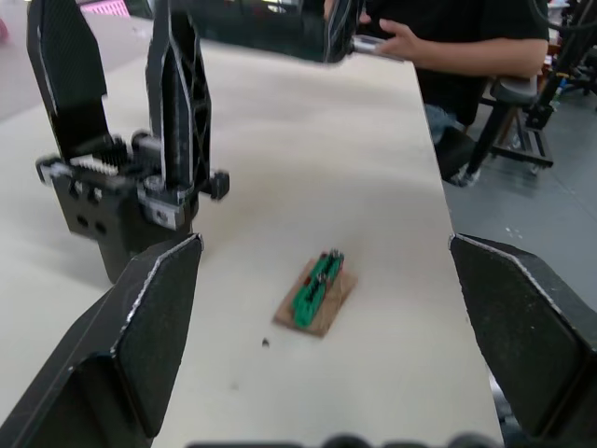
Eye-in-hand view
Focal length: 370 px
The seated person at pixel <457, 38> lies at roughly 0.849 m from the camera.
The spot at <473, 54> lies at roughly 0.810 m from the camera.
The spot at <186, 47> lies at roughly 0.136 m from the camera.
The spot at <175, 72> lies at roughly 0.135 m from the camera.
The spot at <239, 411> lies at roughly 0.152 m from the camera.
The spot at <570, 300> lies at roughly 0.064 m from the camera.
